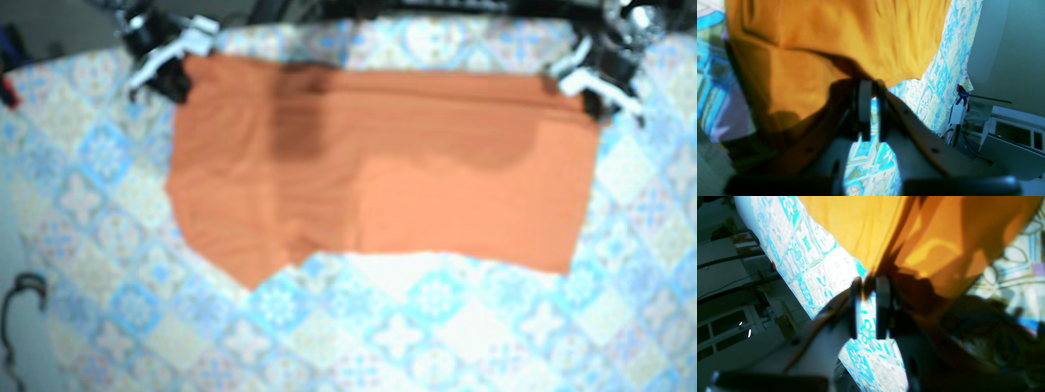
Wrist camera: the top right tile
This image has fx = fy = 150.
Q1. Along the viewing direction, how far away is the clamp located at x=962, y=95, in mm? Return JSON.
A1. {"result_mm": 675}

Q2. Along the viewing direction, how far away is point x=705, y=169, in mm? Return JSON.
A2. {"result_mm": 70}

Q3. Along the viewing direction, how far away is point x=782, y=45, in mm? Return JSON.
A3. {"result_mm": 79}

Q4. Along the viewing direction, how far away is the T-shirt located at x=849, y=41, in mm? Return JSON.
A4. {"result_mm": 99}

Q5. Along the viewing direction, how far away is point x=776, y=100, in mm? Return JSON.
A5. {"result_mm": 81}

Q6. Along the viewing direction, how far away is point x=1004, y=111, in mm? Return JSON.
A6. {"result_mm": 2747}

